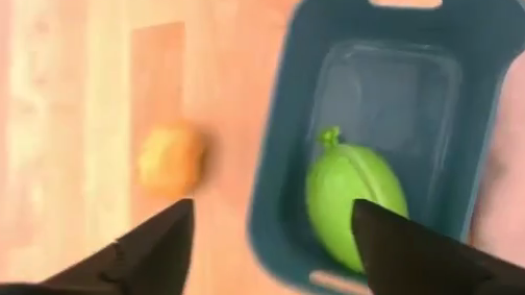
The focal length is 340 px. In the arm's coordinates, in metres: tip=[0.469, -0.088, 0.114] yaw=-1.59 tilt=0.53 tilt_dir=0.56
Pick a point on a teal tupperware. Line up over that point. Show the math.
Teal tupperware: at (389, 124)
Where the gripper would land: (309, 206)
Error right in the image ≈ 0.044 m
Error up in the image ≈ 0.047 m
Image right, in the arm's axes = (cos(yaw), sin(yaw)) = (cos(-1.59), sin(-1.59)) = (-0.019, -1.000)
Image up, in the arm's axes = (-sin(yaw), cos(yaw)) = (1.000, -0.019)
Move = error right × image right + error up × image up = 0.044 × (-0.019, -1.000) + 0.047 × (1.000, -0.019) = (0.046, -0.045) m
Goal = tip + move = (0.469, -0.088) + (0.046, -0.045) = (0.515, -0.133) m
Distance to move = √(0.046² + (-0.045)²) = 0.064 m
Lined up before moving (within 0.02 m)? 0.064 ≥ 0.02, so no
